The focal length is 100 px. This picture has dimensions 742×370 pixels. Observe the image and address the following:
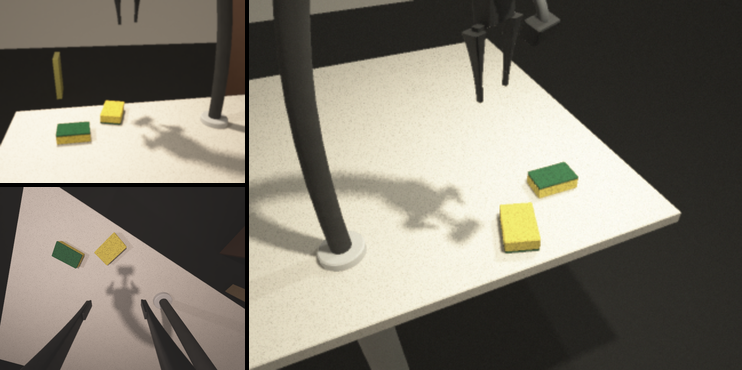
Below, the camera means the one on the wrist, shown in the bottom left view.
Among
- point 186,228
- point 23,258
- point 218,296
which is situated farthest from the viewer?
point 186,228

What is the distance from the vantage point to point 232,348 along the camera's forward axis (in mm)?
666

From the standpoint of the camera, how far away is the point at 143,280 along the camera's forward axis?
1.525 ft

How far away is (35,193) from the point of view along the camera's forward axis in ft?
1.104

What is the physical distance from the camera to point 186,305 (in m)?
0.526

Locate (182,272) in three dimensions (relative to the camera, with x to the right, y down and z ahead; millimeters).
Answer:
(272, -29, 452)

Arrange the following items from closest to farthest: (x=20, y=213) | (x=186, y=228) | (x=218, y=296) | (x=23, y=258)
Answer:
(x=20, y=213) < (x=23, y=258) < (x=218, y=296) < (x=186, y=228)

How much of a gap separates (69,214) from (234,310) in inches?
36.06

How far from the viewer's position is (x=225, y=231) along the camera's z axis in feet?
3.712

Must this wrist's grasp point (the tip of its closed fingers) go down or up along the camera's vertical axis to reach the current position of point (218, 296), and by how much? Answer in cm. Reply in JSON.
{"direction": "down", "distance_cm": 6.2}

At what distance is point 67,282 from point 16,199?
4.152ft

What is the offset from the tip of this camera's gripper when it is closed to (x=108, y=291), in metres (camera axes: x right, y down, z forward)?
(-0.061, 0.033, 0.362)

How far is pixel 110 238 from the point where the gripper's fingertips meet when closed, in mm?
299

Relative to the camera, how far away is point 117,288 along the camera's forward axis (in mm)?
480

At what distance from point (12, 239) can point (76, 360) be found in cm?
145.6

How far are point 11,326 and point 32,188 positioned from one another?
0.706 meters

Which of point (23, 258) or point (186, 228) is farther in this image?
point (186, 228)

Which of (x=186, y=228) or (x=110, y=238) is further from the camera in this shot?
(x=186, y=228)

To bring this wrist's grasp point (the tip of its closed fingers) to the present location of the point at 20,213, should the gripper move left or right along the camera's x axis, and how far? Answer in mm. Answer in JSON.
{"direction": "left", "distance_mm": 358}

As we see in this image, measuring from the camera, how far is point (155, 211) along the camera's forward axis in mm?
1051

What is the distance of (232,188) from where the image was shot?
984mm

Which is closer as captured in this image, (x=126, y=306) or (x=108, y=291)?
(x=108, y=291)

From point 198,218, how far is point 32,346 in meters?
1.830

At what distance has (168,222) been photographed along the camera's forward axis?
1.092 meters

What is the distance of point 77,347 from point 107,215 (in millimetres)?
1205

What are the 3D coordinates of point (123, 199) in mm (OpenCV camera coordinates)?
(10, -802, 1009)

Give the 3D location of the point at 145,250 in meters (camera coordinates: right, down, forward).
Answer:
(0.095, -0.118, 0.413)
